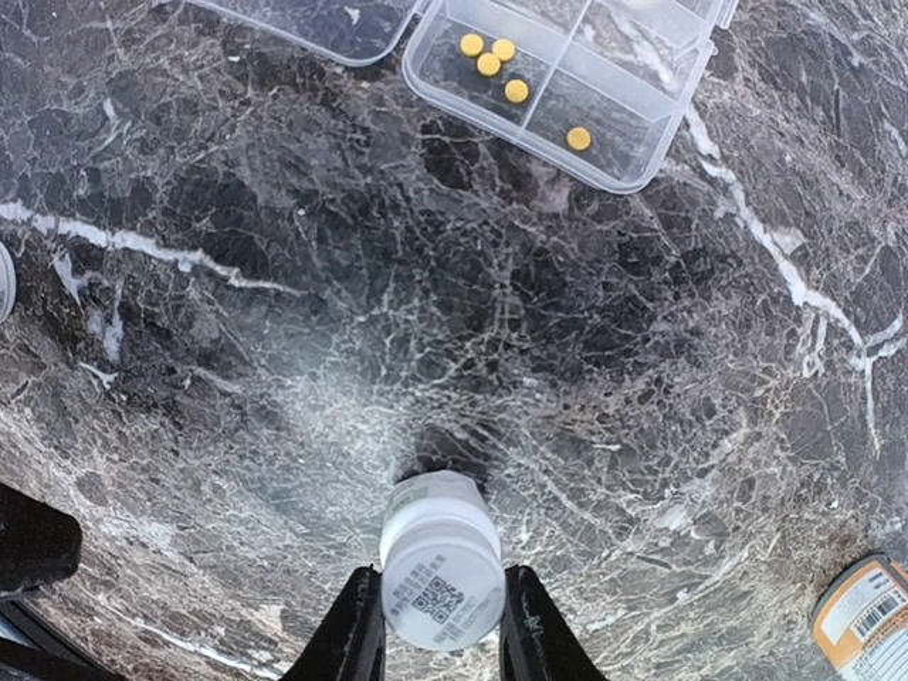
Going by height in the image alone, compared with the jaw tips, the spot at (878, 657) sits lower.
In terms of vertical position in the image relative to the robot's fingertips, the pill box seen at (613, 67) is further up.
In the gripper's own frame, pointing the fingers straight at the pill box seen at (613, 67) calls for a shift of 4 cm to the right and 11 cm up.
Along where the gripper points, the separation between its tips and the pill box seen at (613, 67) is 7 cm.
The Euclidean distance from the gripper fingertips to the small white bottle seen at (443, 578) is 1 cm.
